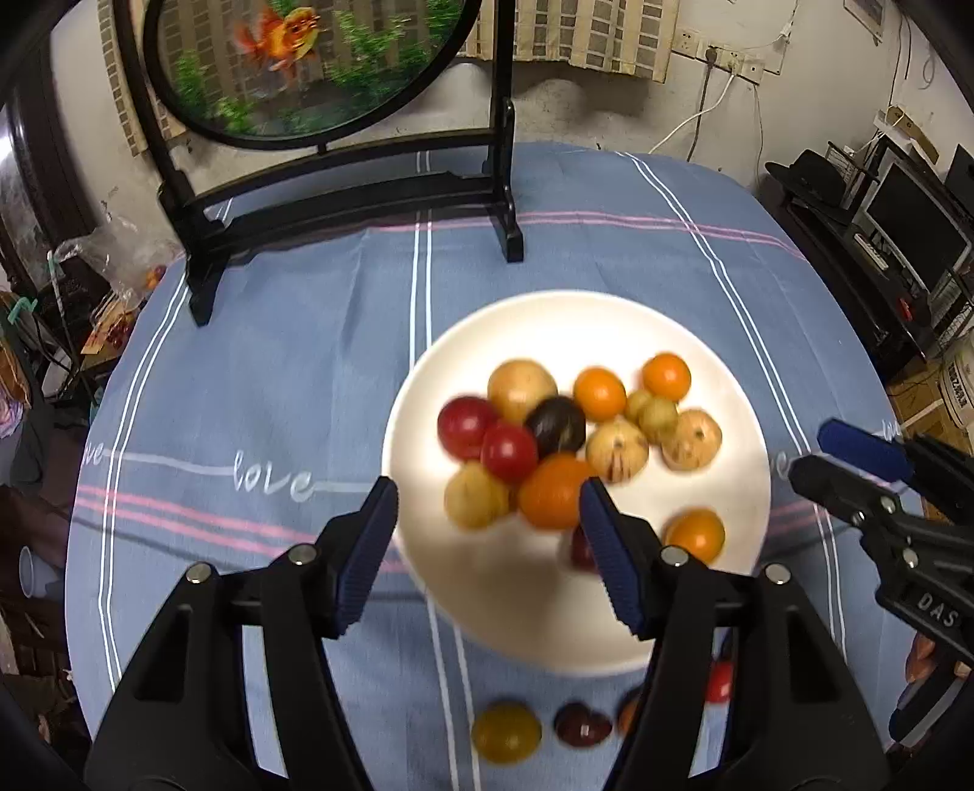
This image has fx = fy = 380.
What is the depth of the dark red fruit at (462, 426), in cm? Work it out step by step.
True span ≈ 3.6 cm
Edge pixels: (450, 454), (477, 397)
Apparent span = √((477 − 450)² + (454 − 397)²) = 63 px
Depth = focal length × true span / apparent span = 380 × 3.6 / 63 = 21.7 cm
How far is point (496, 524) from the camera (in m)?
0.212
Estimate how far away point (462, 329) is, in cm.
25.3
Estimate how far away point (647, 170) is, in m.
0.430
